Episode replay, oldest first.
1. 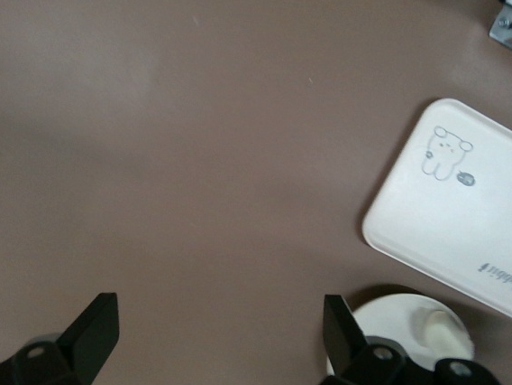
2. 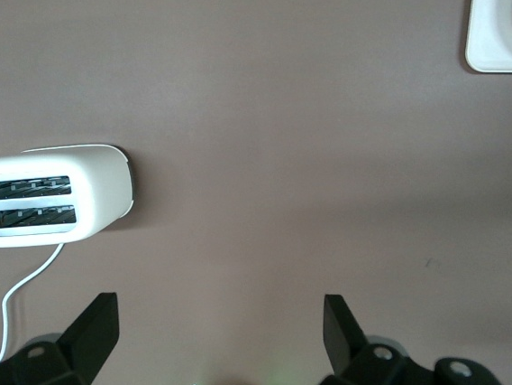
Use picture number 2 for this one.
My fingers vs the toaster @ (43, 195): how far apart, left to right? left 273 mm
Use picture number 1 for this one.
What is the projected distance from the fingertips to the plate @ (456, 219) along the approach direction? around 312 mm
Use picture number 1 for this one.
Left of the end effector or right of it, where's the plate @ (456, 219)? right
